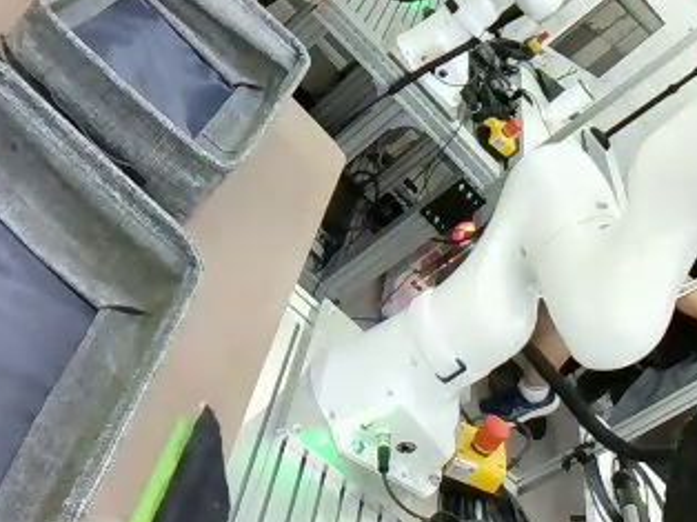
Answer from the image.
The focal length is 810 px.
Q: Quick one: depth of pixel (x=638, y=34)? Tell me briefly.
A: In this image, the depth of pixel (x=638, y=34) is roughly 267.0 centimetres.
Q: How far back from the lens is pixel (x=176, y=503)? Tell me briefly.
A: Along the camera's viewing axis, pixel (x=176, y=503) is 12.1 centimetres out.
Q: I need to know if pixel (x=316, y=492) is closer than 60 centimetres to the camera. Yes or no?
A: No
